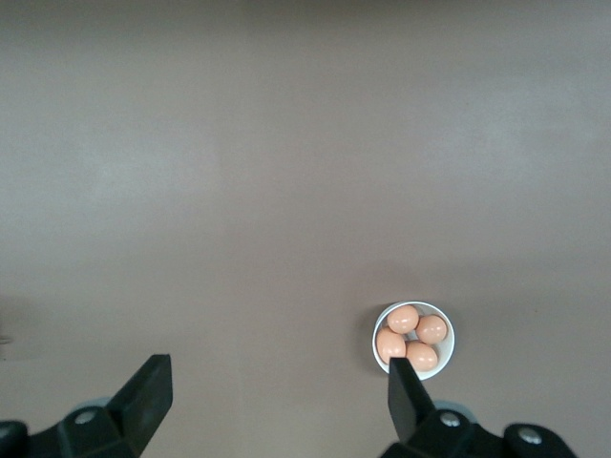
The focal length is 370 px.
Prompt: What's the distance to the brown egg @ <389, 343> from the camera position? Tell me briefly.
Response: Somewhere near 529 mm.

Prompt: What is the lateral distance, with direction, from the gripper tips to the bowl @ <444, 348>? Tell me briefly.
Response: Should be 212 mm to the right.

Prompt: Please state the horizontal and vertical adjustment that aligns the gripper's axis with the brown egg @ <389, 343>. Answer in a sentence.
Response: Shift 131 mm to the right and 143 mm down.

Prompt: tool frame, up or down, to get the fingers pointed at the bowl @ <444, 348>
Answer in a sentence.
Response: In the gripper's frame, the vertical direction toward the bowl @ <444, 348> is down.

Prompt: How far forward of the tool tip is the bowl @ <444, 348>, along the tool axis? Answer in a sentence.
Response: The bowl @ <444, 348> is 352 mm ahead.

